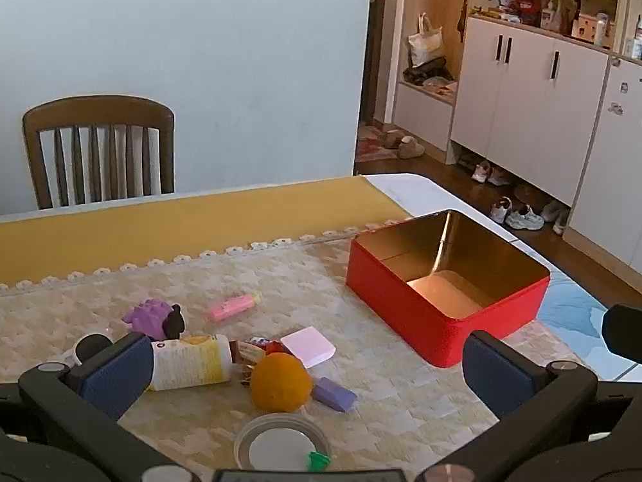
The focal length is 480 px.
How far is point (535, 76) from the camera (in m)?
2.17
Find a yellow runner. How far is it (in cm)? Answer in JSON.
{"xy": [108, 237], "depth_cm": 62.2}
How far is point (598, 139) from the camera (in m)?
1.91
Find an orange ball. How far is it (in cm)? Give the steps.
Location: (279, 383)
Edge pixels: (250, 382), (312, 382)
Apparent size = 312 - 250 = 62 px
Actual size: about 5.3 cm
Distance = focal length * actual size / apparent size = 480 * 5.3 / 62 = 41.0 cm
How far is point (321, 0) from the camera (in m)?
1.36
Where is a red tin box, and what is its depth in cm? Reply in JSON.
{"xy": [440, 278], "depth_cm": 63.2}
